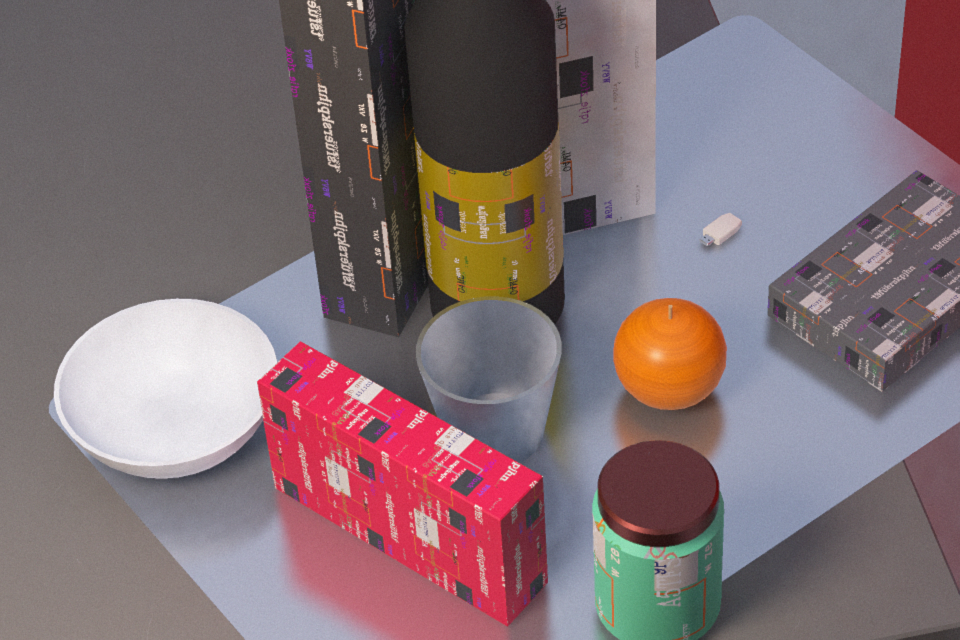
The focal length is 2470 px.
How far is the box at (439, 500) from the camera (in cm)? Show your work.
Actual size ≈ 19.5 cm
Endpoints: (259, 393), (546, 564)
Apparent size = √((546 − 259)² + (564 − 393)²) = 334 px
Depth = focal length × actual size / apparent size = 2470 × 19.5 / 334 = 144.2 cm
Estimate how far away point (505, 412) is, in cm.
145.7
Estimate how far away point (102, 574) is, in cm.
147.0
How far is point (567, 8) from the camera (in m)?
1.506
